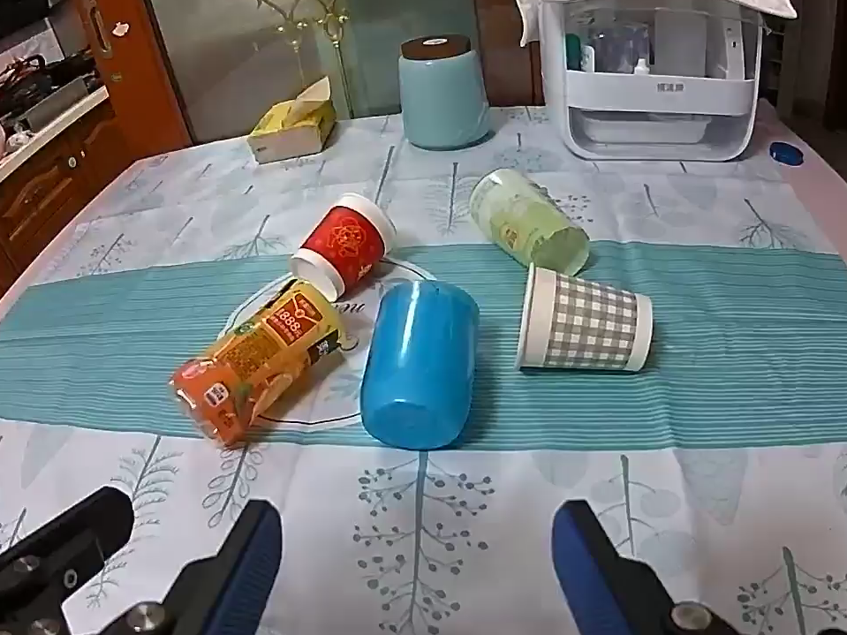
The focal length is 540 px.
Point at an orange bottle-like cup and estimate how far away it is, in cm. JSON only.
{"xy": [260, 361], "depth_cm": 35.1}
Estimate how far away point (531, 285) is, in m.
0.332
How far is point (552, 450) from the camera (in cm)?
32.9
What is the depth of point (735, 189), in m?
0.512
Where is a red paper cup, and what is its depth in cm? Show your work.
Position in the image: (346, 242)
Opposite edges: (316, 225), (373, 269)
Apparent size = sqrt((373 - 316)^2 + (269 - 225)^2) = 72 px
Actual size ≈ 6.1 cm
Distance = focal length * actual size / apparent size = 540 * 6.1 / 72 = 45.8 cm
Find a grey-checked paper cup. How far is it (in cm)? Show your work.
Position in the image: (585, 321)
Opposite edges: (580, 371), (593, 281)
Apparent size = sqrt((593 - 580)^2 + (371 - 281)^2) = 91 px
Actual size ≈ 5.9 cm
Distance = focal length * actual size / apparent size = 540 * 5.9 / 91 = 35.0 cm
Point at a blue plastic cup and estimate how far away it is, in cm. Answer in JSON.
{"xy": [419, 364], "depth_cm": 32.1}
